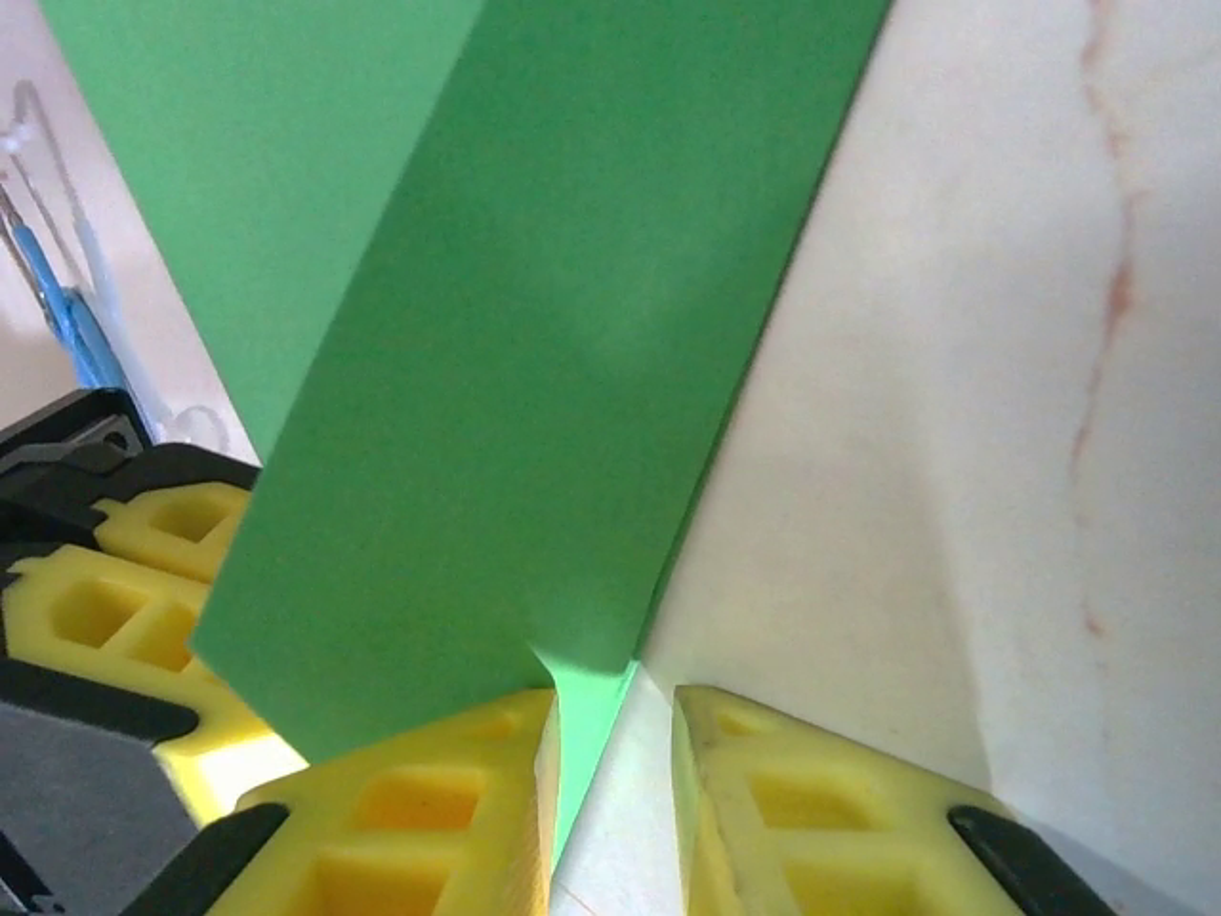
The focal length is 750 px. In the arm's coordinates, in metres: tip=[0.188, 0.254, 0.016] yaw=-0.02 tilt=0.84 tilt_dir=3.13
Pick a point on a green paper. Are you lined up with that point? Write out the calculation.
Green paper: pixel (485, 472)
Going straight down, the gripper lands at: (639, 711)
Offset right in the picture ≈ -0.011 m
Offset up in the picture ≈ 0.035 m
Picture right, in the arm's axes = (cos(yaw), sin(yaw)) = (cos(-0.02), sin(-0.02)) = (1.000, -0.020)
Picture up, in the arm's axes = (-sin(yaw), cos(yaw)) = (0.020, 1.000)
Move = offset right · picture right + offset up · picture up = -0.011 · (1.000, -0.020) + 0.035 · (0.020, 1.000) = (-0.010, 0.035) m
Target = tip + move = (0.188, 0.254) + (-0.010, 0.035) = (0.178, 0.289) m
Distance to move = √((-0.010)² + 0.035²) = 0.036 m
Lined up (within 0.02 m)? 0.036 ≥ 0.02, so no
